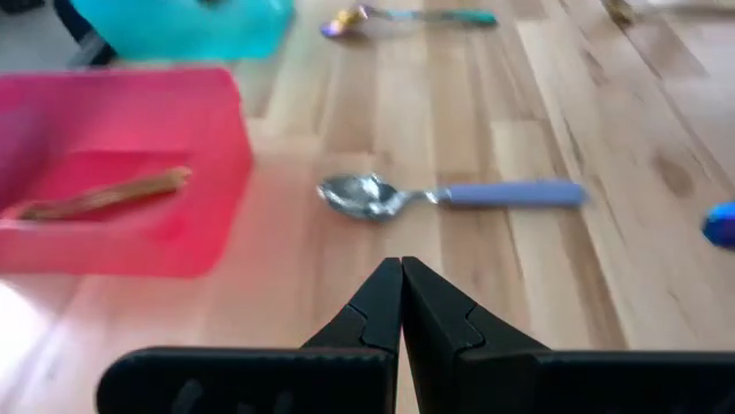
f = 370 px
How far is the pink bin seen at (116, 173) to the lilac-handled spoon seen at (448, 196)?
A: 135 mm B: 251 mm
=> B
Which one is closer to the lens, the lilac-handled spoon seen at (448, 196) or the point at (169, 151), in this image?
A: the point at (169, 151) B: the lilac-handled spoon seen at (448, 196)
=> B
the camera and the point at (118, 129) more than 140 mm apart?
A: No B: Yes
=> B
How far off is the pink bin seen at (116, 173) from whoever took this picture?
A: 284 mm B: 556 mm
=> A
